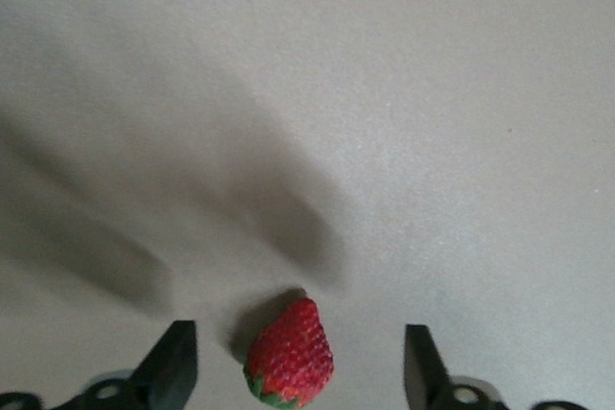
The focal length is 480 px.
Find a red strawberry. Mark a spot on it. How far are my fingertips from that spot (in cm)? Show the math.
Where the fingertips would meet: pixel (300, 360), depth ≈ 16.4 cm
Red strawberry: pixel (290, 366), depth ≈ 16.7 cm
Forward = object depth - fingertip depth = 16.7 - 16.4 = 0.3 cm
Right of the fingertips ≈ -0.4 cm
Down from the fingertips ≈ 0.3 cm
Straight-line distance = √(forward² + right² + down²) = √(0.3² + (-0.4)² + 0.3²) = 0.6 cm
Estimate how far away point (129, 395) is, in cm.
11.0
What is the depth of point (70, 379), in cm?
16.9
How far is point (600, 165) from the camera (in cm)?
19.9
